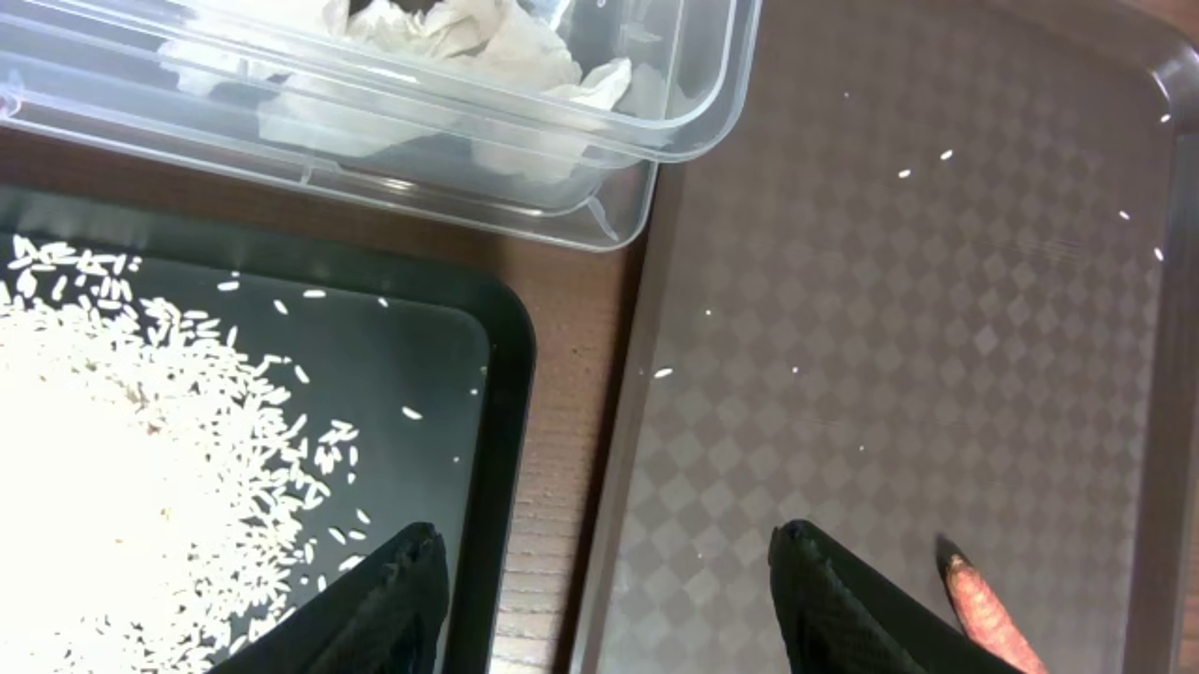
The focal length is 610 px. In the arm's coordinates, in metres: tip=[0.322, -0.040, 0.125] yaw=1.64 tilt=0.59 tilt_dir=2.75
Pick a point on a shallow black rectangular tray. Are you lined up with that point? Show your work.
Shallow black rectangular tray: pixel (431, 352)
Where the gripper would land: (499, 454)
Gap right in the image ~ -0.024 m
Gap up in the image ~ 0.035 m
Image right, in the arm's axes = (cos(yaw), sin(yaw)) = (cos(1.64), sin(1.64)) = (-0.069, 0.998)
Image up, in the arm's axes = (-sin(yaw), cos(yaw)) = (-0.998, -0.069)
Move = gap right * image right + gap up * image up = -0.024 * (-0.069, 0.998) + 0.035 * (-0.998, -0.069) = (-0.033, -0.026) m
Target = tip + move = (0.322, -0.040) + (-0.033, -0.026) = (0.289, -0.066) m
Distance to move = sqrt((-0.033)**2 + (-0.026)**2) = 0.042 m
Lined up (within 0.02 m)? 0.042 >= 0.02, so no
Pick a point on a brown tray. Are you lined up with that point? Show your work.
Brown tray: pixel (913, 371)
Where the gripper would land: (499, 454)
Gap right in the image ~ 0.185 m
Gap up in the image ~ 0.031 m
Image right, in the arm's axes = (cos(yaw), sin(yaw)) = (cos(1.64), sin(1.64)) = (-0.069, 0.998)
Image up, in the arm's axes = (-sin(yaw), cos(yaw)) = (-0.998, -0.069)
Move = gap right * image right + gap up * image up = 0.185 * (-0.069, 0.998) + 0.031 * (-0.998, -0.069) = (-0.044, 0.182) m
Target = tip + move = (0.322, -0.040) + (-0.044, 0.182) = (0.278, 0.142) m
Distance to move = sqrt((-0.044)**2 + 0.182**2) = 0.187 m
Lined up (within 0.02 m)? 0.187 >= 0.02, so no
